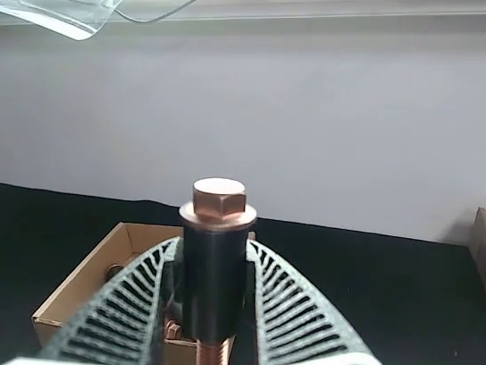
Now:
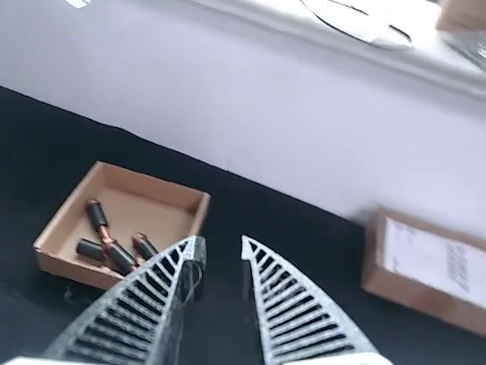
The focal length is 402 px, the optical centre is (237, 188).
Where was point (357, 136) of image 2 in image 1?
[421, 127]
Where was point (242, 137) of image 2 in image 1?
[281, 170]
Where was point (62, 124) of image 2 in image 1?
[83, 205]
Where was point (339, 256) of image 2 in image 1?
[449, 281]
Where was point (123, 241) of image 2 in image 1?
hidden
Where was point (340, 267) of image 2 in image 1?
[456, 295]
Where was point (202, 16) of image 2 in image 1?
[210, 42]
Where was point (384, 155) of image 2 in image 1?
[462, 141]
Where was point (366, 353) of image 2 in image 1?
on the gripper
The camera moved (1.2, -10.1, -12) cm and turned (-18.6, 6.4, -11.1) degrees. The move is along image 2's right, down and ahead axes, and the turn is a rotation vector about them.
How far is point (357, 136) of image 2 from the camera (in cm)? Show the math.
Same point in image 1: (421, 127)
Lens distortion: small
With the camera's turn undone = (421, 127) rotated by (18.6, -6.4, 11.1) degrees = (405, 25)
Shift in y = 25 − 136 = -111 px
Pixels from centre = 25 − 188 = -163 px
Depth = (focal length × move down − pixels from centre × move ahead) / shift = (402 × (-10.1) − (-163) × (-12)) / (-111) = (-4060.2 − 1956) / (-111) = -6016.2 / (-111) = 54.2 cm
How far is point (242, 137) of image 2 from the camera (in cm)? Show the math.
Same point in image 1: (281, 170)
Lens distortion: small
With the camera's turn undone = (281, 170) rotated by (18.6, -6.4, 11.1) degrees = (253, 39)
Shift in y = 39 − 137 = -98 px
Pixels from centre = 39 − 188 = -149 px
Depth = (focal length × move down − pixels from centre × move ahead) / shift = (402 × (-10.1) − (-149) × (-12)) / (-98) = (-4060.2 − 1788) / (-98) = -5848.2 / (-98) = 59.7 cm
